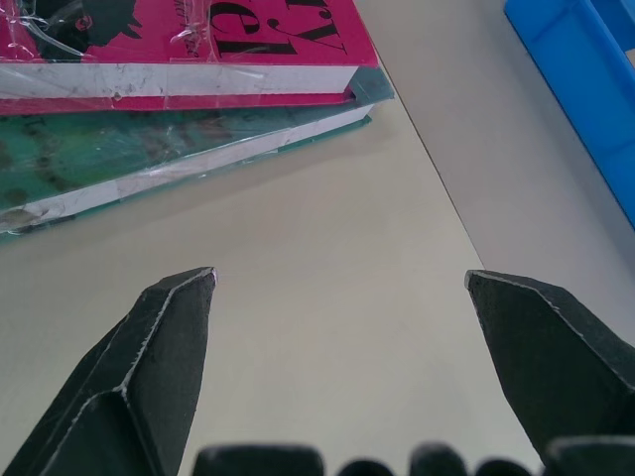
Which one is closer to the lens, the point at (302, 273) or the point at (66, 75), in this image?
The point at (66, 75).

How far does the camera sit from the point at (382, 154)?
About 0.257 meters.

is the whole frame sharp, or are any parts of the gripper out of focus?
The dark gripper parts along the bottom edge are blurry, while the rest is reasonably clear.

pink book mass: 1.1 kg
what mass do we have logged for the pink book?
1.1 kg

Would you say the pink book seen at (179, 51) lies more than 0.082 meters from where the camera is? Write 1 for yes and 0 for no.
1

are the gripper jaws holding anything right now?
No, the space between the jaws is empty.

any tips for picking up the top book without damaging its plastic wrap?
Grip it gently by the edges, don't drag it

